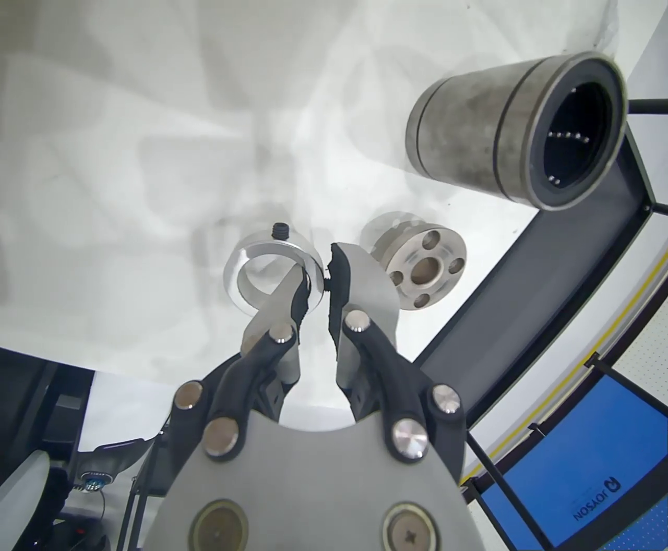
- depth reading for the point at (195, 242): 13 centimetres
- the point at (392, 347) range from camera: 8 centimetres
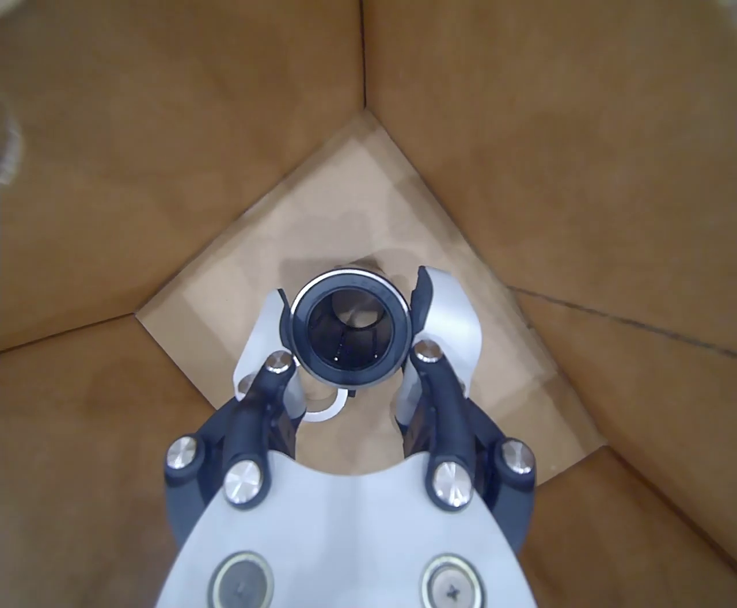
- depth reading for the bare box floor seen at (357, 191): 17 centimetres
- the point at (278, 325) range from camera: 10 centimetres
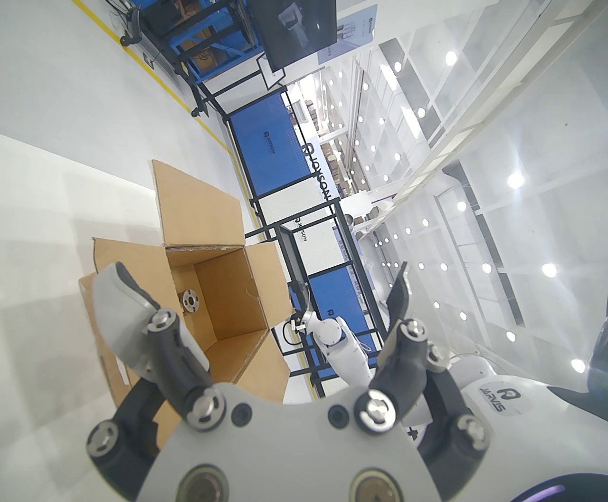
- depth reading for the flange seen at (192, 299): 53 centimetres
- the point at (431, 46) range from camera: 362 centimetres
